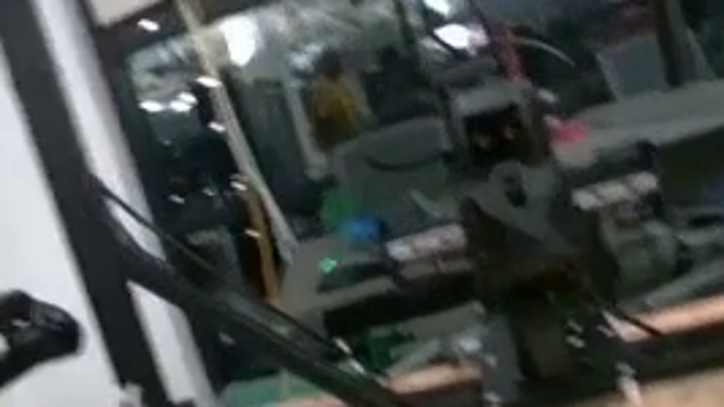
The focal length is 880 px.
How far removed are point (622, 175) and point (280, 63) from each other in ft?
10.877

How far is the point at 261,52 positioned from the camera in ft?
12.506

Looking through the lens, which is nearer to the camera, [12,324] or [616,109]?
[12,324]

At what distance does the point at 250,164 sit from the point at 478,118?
10.410 feet

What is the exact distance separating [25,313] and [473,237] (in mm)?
680

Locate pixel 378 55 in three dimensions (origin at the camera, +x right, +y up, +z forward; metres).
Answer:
(0.054, 0.607, 3.823)

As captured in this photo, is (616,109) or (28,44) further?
(616,109)

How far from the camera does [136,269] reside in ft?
2.602

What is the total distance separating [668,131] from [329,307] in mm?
495

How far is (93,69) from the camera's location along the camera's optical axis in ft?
12.451

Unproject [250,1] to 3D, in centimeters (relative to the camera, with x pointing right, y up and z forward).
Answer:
(-47.6, 83.5, 378.7)

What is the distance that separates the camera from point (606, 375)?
74.6cm

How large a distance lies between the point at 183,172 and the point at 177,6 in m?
0.691

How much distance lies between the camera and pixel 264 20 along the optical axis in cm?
380.0

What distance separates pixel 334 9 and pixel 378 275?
2.744 meters

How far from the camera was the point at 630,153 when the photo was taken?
1.970 feet

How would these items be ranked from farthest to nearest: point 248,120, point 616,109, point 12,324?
point 248,120
point 616,109
point 12,324

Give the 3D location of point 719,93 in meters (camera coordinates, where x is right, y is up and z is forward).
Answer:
(0.529, 0.158, 1.410)

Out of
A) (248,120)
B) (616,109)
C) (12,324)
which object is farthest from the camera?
(248,120)

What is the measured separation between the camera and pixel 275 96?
12.571 feet

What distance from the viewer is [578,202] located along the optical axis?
592 mm

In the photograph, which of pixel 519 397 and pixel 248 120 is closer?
pixel 519 397

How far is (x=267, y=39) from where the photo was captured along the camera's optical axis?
12.493 ft
